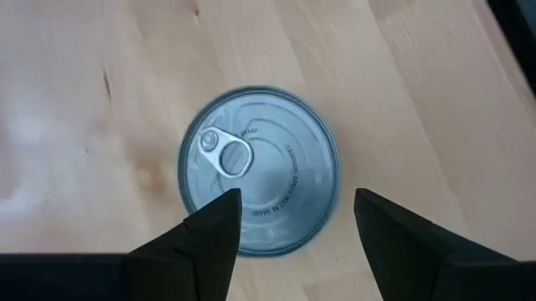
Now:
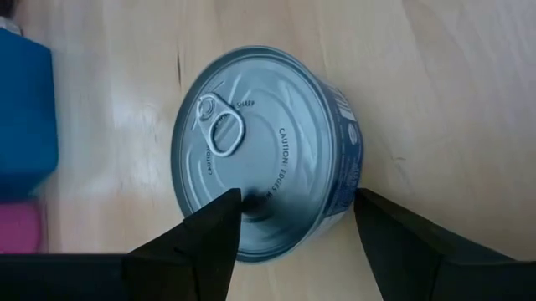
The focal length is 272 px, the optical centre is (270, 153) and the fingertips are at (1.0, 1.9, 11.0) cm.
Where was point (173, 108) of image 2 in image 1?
[105, 122]
